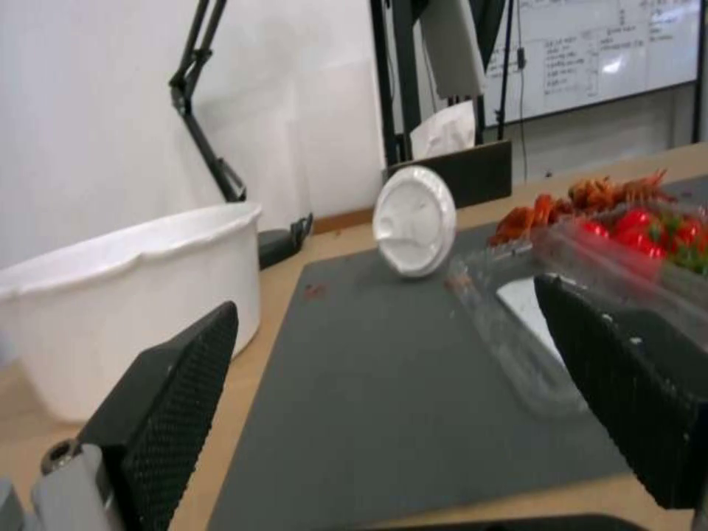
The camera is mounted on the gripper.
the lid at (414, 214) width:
86 mm
